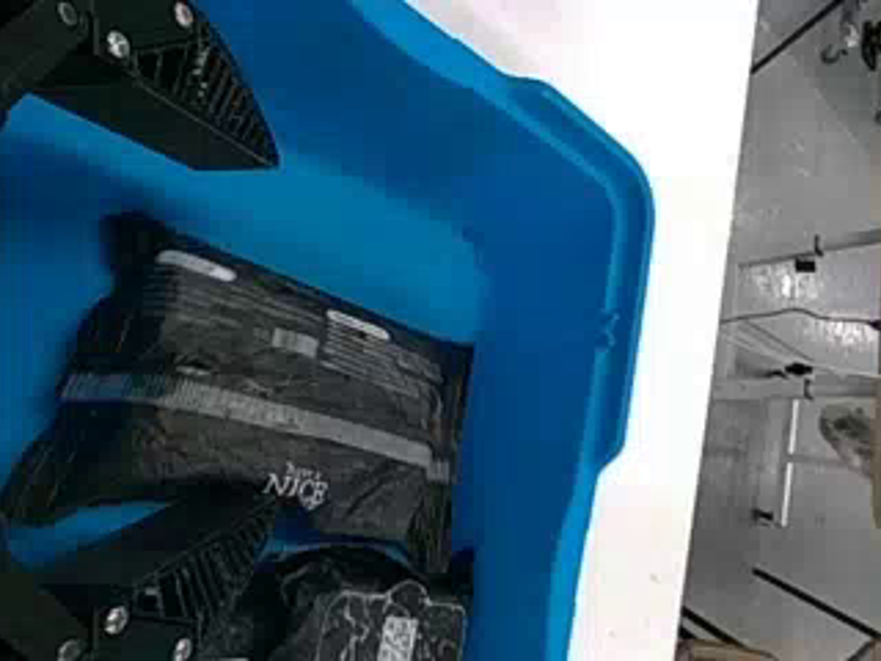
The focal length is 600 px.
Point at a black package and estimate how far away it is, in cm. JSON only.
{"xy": [243, 381], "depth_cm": 18.1}
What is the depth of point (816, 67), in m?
2.440
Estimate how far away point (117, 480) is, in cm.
16.1
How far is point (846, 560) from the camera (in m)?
2.417
